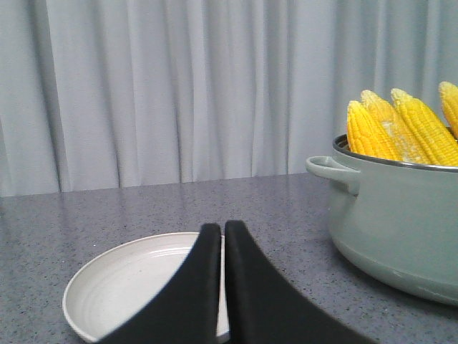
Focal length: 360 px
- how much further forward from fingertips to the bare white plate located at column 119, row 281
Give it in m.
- 0.202 m
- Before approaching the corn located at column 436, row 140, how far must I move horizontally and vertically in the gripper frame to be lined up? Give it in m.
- right by 0.261 m; down by 0.067 m
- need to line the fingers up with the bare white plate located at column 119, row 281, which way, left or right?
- left
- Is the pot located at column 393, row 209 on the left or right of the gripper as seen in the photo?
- right
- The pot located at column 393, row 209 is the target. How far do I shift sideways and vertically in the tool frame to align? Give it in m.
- right by 0.155 m; down by 0.087 m
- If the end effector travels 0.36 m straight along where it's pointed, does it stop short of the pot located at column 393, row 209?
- no
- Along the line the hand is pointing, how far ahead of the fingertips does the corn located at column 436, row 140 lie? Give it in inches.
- 11.7 in
